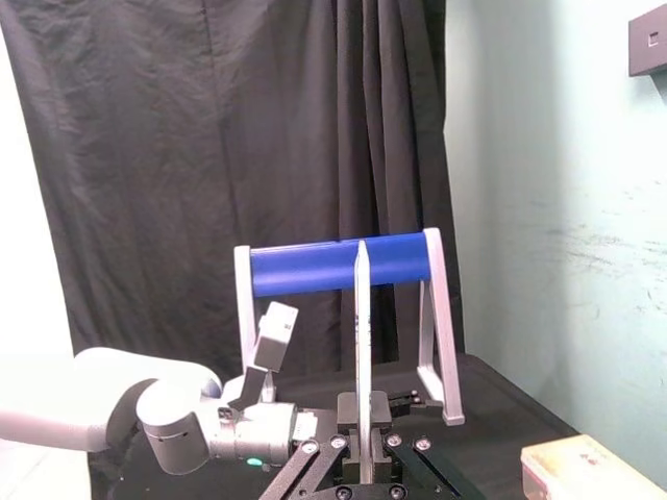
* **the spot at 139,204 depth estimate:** 1.33 m
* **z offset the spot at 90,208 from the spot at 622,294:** 0.60 m
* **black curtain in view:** 1
